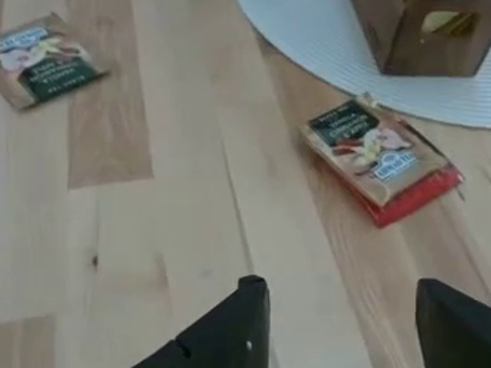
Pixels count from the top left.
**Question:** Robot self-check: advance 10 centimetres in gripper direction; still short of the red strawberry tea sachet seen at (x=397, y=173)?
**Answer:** Yes

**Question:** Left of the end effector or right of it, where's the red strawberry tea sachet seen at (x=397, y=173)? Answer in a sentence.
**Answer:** I'd say right.

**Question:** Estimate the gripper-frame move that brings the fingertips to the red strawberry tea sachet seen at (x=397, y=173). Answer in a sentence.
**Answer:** It's 4.8 centimetres to the right, 2.2 centimetres down and 18.0 centimetres forward.

